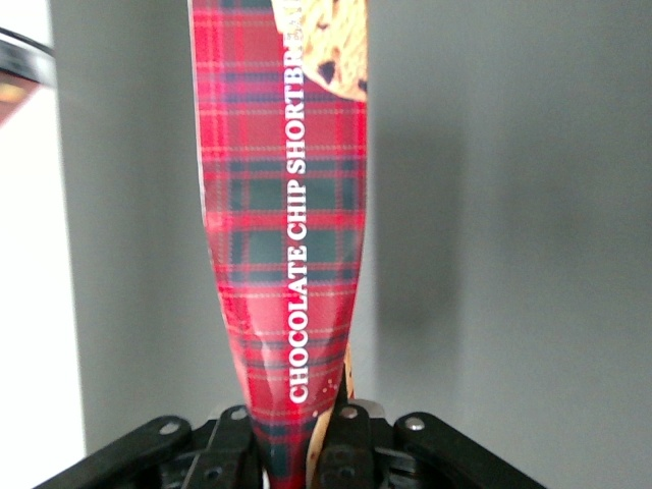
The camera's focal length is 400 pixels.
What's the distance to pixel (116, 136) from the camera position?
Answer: 36.4 cm
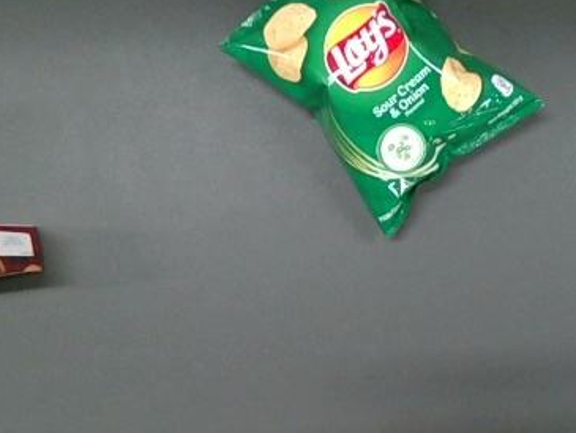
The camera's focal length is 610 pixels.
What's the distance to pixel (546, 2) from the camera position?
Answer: 53.4 cm
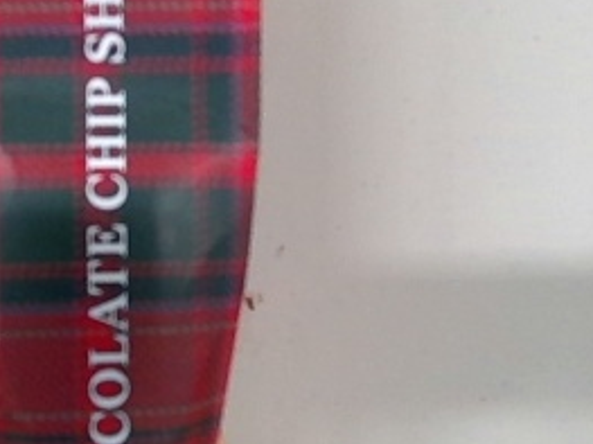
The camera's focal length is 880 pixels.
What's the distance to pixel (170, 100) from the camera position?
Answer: 9.3 cm
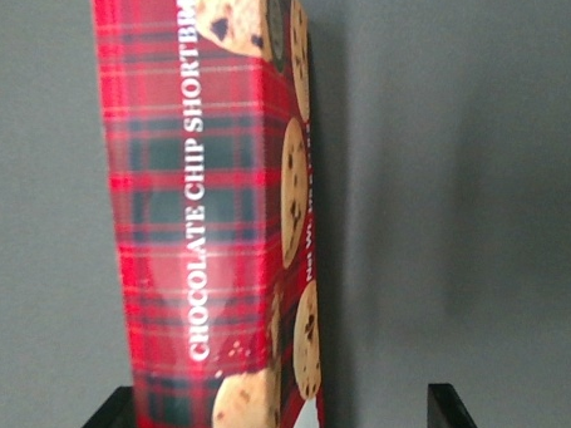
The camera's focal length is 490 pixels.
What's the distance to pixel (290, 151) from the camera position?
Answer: 14.3 cm
